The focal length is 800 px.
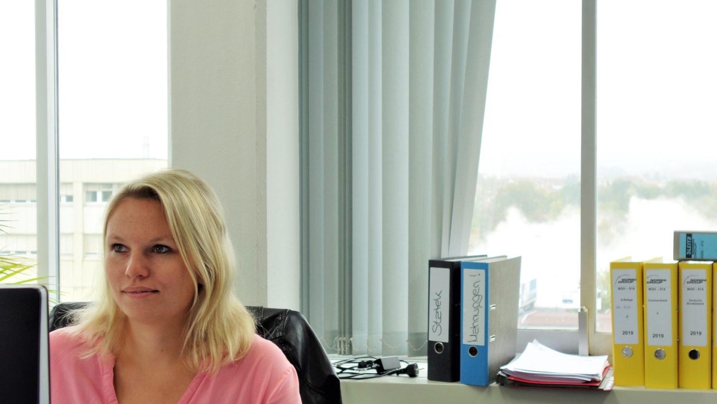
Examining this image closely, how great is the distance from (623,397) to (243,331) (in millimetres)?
1036

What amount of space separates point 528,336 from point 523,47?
865 millimetres

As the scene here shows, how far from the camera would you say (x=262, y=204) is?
2084 millimetres

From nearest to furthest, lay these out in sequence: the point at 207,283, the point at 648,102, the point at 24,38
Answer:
the point at 207,283 < the point at 648,102 < the point at 24,38

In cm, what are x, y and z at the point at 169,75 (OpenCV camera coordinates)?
(-48, -32, 212)

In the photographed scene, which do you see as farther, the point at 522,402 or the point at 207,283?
the point at 522,402

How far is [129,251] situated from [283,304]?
0.84 m

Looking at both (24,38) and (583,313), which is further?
(24,38)

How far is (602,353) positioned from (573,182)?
512 mm

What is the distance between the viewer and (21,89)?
108 inches

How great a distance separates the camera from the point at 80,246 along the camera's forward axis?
8.79ft

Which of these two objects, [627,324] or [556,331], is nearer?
[627,324]

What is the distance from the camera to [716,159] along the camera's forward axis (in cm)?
225

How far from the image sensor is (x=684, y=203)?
226 cm

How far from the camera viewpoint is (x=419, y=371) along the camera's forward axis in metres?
2.18

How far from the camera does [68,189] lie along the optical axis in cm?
269

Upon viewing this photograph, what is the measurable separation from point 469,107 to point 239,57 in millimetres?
650

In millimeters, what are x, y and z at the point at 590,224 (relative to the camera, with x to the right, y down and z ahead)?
(681, 67, 2304)

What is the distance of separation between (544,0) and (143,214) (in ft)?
4.79

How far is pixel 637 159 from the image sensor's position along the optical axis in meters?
2.30

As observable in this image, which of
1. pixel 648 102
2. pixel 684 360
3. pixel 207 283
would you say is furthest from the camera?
pixel 648 102

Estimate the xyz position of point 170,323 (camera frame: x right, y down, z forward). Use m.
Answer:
(-0.33, 0.21, 1.43)

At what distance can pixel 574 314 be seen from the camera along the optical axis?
2.34 meters
